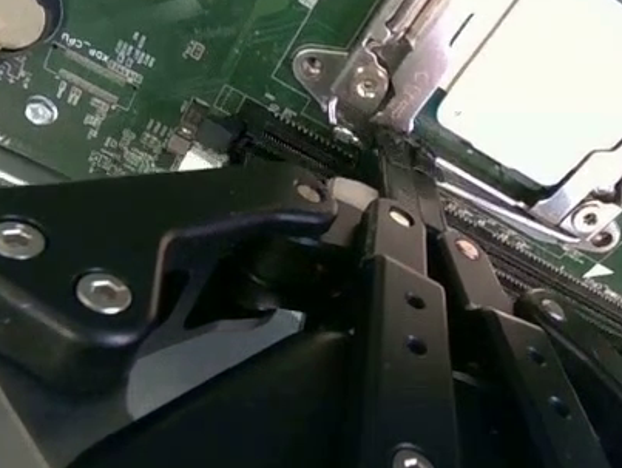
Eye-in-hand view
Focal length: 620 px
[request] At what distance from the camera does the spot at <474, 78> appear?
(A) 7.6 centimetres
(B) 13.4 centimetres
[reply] (B) 13.4 centimetres
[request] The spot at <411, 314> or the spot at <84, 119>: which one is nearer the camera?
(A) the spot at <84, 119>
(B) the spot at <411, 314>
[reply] (B) the spot at <411, 314>
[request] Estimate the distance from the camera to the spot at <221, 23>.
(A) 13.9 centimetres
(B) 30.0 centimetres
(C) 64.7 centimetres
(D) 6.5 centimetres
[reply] (A) 13.9 centimetres
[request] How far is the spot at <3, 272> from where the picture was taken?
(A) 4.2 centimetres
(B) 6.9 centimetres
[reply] (B) 6.9 centimetres
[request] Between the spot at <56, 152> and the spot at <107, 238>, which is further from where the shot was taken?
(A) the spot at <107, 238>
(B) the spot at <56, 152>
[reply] (B) the spot at <56, 152>
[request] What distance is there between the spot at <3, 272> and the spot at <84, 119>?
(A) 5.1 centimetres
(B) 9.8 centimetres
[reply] (B) 9.8 centimetres
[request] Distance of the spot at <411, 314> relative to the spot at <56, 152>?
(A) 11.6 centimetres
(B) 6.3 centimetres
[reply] (A) 11.6 centimetres
